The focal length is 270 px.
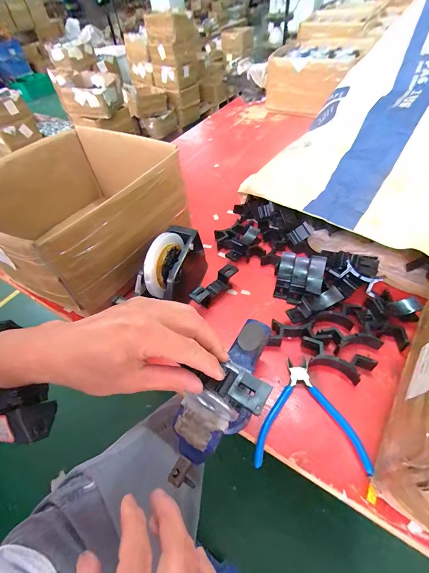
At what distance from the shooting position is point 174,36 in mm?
2166

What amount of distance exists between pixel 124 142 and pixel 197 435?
56.0 cm

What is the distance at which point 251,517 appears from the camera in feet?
3.517

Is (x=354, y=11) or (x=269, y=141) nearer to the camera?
(x=269, y=141)

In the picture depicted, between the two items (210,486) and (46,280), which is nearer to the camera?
(46,280)

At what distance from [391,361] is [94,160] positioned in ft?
2.204

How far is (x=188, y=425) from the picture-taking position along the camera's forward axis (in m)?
0.272

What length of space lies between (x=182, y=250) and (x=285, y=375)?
0.259 metres

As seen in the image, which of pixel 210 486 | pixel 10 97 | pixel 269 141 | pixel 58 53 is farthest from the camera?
pixel 58 53

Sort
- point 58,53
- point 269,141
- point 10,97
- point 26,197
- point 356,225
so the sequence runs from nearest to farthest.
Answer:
point 356,225 < point 26,197 < point 269,141 < point 10,97 < point 58,53

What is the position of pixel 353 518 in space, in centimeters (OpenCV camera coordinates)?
(49.1, 82.2, 94.1)

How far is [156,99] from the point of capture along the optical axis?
92.07 inches

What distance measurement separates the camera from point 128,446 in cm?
46.0

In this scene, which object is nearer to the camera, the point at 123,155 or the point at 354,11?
the point at 123,155

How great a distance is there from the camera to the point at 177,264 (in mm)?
440

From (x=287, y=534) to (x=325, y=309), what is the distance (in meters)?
1.072

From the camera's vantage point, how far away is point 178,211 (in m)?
0.544

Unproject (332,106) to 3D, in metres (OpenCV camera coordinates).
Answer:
(0.286, -0.436, 0.641)

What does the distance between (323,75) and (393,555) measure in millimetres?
1587

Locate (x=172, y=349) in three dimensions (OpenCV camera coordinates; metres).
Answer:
(-0.033, 0.049, 0.206)

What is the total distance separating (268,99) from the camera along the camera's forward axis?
1073 millimetres

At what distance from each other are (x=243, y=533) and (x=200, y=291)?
114.6 centimetres

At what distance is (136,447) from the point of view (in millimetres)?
457
